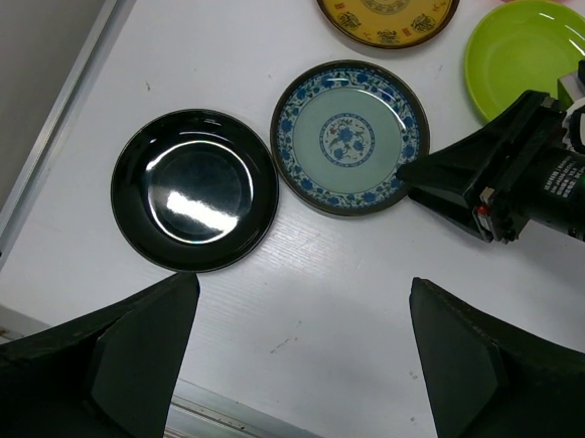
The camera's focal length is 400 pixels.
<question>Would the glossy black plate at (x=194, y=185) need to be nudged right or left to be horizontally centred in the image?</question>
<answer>right</answer>
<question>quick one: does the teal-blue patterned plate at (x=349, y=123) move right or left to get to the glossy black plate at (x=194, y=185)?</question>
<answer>left</answer>
